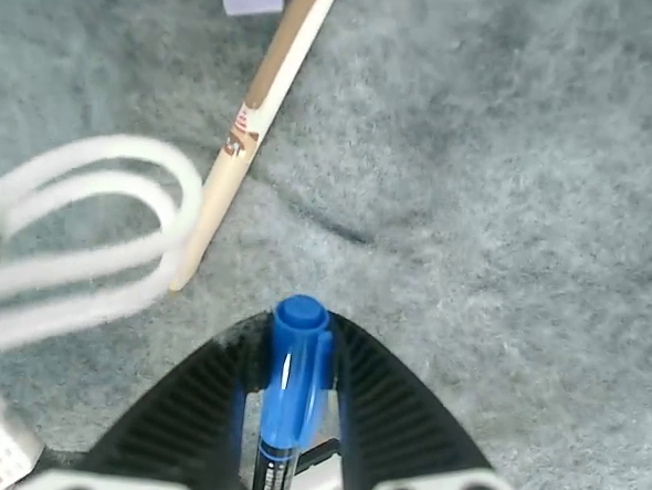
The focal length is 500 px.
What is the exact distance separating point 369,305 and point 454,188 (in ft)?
0.198

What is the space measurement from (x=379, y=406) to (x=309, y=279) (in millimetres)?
107

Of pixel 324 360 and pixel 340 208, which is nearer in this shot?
pixel 324 360

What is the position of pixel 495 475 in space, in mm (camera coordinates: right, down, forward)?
(27, 37, 79)

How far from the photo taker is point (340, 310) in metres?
0.211

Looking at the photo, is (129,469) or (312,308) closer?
(129,469)

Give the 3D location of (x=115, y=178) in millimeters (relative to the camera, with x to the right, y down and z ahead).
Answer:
(-75, -24, 179)

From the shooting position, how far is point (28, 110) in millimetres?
176

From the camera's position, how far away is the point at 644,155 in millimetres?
182

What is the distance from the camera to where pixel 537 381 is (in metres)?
0.232

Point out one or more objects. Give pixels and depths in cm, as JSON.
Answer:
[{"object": "blue pen", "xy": [295, 369], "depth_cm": 12.0}]

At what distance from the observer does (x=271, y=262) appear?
0.201 metres

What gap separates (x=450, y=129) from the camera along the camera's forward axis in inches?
6.94

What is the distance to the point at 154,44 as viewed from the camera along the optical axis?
0.165 metres

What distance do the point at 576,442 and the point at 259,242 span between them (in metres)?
0.197

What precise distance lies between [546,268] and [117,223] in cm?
17.1

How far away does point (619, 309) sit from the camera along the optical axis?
0.699ft

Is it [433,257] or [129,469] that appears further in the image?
[433,257]
